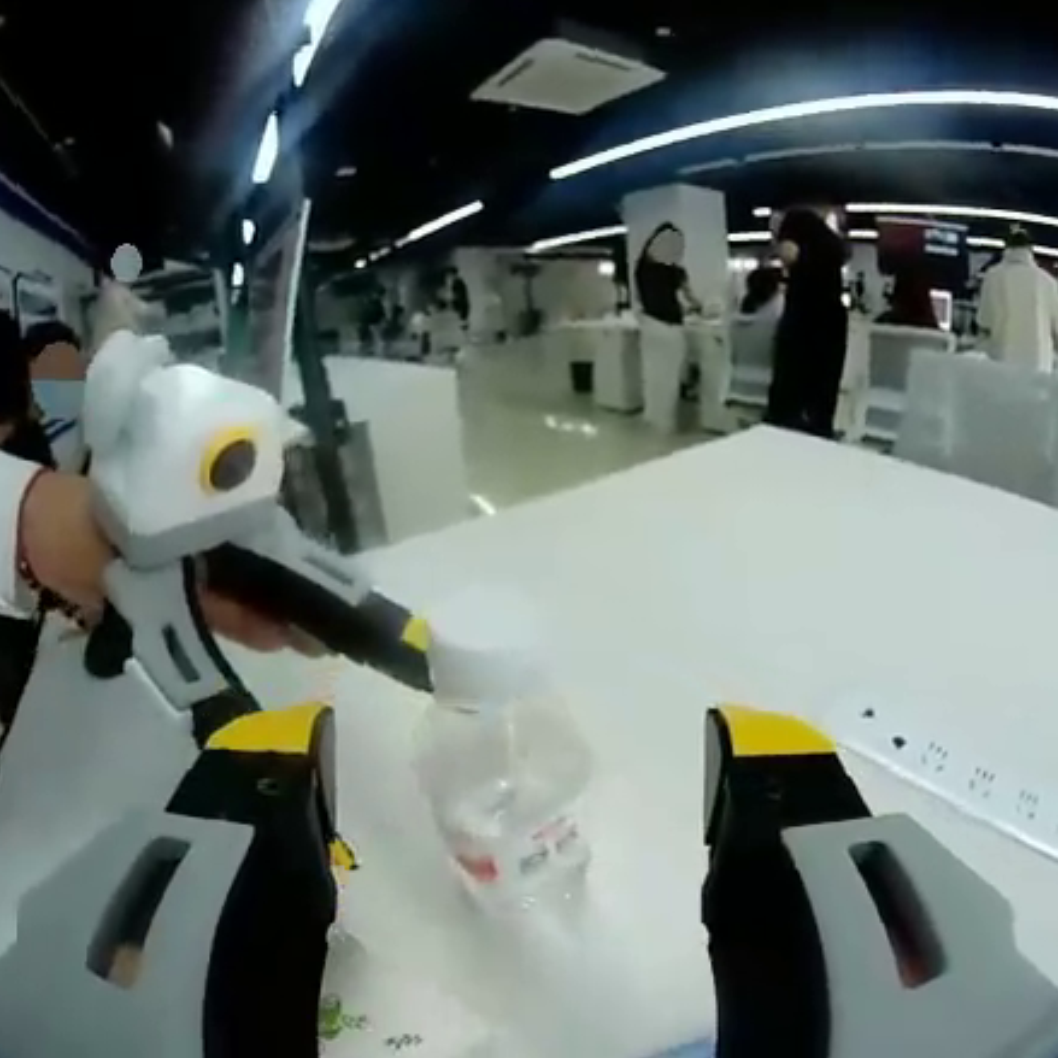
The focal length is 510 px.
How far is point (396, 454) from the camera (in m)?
1.91
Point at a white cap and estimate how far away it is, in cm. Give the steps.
Position in the image: (488, 656)
Endpoints: (431, 651), (541, 639)
Size in the image = √((541 − 431)² + (651 − 639)²) = 111 px
Actual size ≈ 2.8 cm
Distance = focal length × actual size ÷ size in the image = 510 × 2.8 ÷ 111 = 12.9 cm
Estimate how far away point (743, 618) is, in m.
0.38
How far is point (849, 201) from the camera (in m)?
3.57
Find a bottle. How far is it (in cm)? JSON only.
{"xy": [504, 757], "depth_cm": 12.7}
